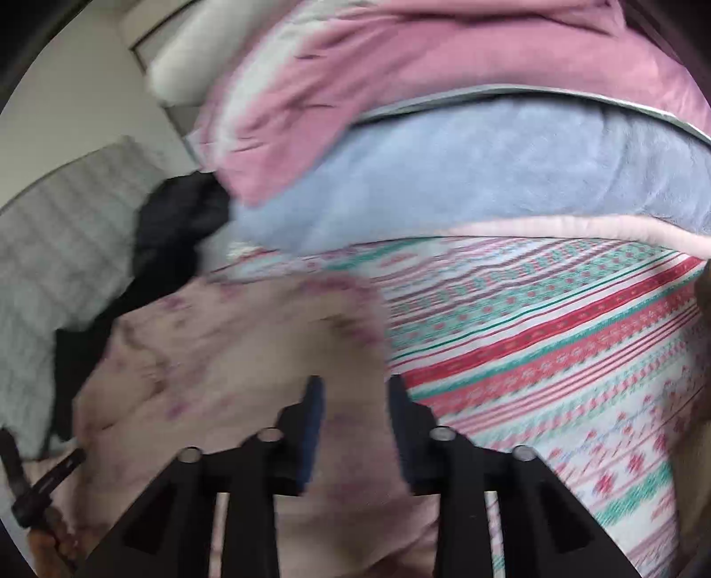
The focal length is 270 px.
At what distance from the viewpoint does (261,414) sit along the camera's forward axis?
0.518 ft

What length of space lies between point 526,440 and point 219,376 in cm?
23.2

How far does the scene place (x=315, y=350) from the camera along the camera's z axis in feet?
0.581

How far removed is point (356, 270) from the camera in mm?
304

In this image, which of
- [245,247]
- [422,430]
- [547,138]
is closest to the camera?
[422,430]

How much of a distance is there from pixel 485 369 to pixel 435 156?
189 mm

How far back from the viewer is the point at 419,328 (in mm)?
234

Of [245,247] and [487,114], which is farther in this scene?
[245,247]

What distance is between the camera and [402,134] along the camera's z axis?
0.215 m

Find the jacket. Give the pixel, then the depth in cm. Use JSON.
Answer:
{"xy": [231, 356], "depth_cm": 20.5}

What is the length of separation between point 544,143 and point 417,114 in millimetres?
120

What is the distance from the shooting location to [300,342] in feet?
0.606

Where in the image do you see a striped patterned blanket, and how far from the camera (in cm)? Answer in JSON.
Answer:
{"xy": [556, 347], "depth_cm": 16.9}

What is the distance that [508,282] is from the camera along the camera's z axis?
22.4 centimetres

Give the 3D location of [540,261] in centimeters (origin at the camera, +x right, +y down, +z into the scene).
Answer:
(17.5, -4.6, 22.0)

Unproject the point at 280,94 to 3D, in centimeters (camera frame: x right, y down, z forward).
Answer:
(-7.2, -19.8, 18.9)

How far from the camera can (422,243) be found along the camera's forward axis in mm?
299

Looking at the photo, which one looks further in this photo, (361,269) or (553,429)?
(361,269)

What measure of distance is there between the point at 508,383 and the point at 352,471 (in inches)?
4.90
